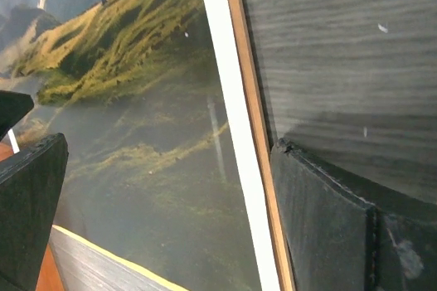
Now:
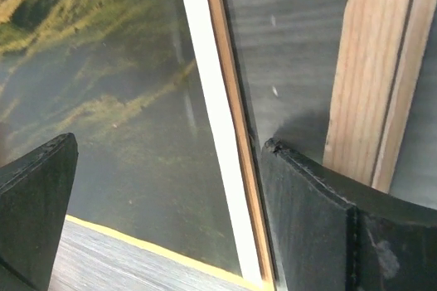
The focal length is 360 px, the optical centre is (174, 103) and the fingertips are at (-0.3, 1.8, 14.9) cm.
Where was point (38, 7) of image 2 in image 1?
[84, 58]
